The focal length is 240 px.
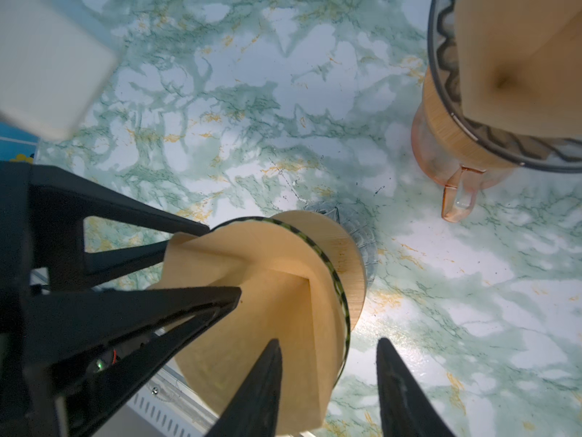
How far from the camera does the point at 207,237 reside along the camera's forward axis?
125 millimetres

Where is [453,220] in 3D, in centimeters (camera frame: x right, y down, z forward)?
(13.3, 0.1, 18.2)

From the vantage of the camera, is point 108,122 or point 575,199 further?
point 108,122

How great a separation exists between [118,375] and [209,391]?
4.1 centimetres

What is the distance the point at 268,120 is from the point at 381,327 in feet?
0.864

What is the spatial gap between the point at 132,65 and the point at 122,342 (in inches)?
16.60

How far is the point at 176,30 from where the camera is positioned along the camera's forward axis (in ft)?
1.173

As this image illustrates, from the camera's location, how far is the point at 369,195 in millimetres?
259

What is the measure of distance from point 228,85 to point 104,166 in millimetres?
240

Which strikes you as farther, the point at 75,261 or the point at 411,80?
the point at 411,80

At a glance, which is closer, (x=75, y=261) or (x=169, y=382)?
(x=75, y=261)

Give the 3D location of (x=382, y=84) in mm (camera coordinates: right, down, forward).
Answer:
(100, -137, 249)

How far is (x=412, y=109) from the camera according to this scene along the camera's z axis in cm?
23.8

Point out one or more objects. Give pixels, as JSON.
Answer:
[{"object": "pink server", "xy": [435, 152]}]

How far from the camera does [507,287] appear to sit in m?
0.208

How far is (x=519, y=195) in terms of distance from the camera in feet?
0.660

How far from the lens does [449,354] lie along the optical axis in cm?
23.2

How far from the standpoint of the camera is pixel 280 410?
0.118 m
